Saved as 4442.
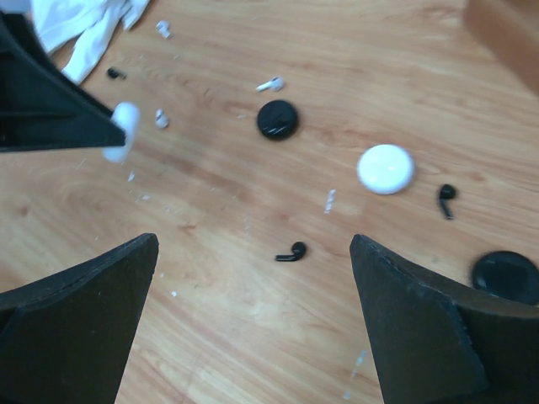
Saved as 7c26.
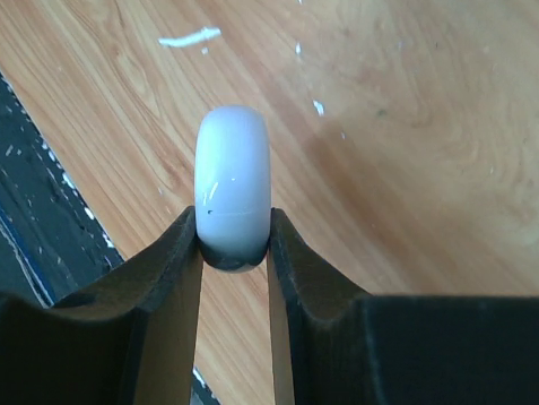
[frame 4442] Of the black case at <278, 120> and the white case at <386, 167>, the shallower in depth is the white case.
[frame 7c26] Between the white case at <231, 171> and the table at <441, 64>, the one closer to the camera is the white case.
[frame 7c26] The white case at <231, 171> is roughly 0.8 in across.
